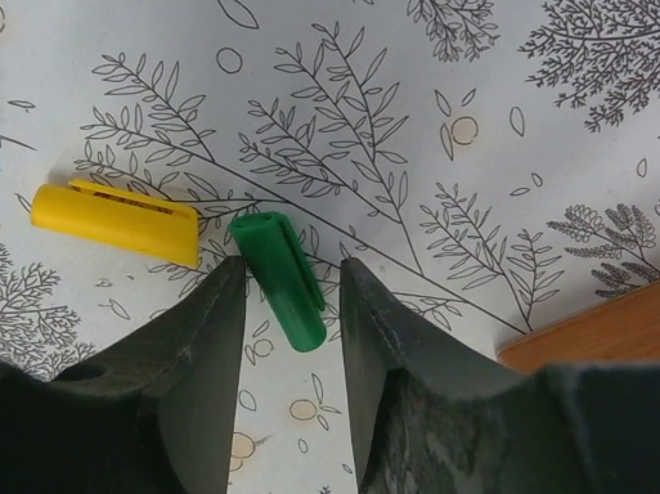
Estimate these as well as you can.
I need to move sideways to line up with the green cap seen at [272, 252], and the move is 5 mm to the left.
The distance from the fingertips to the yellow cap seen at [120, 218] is 45 mm.
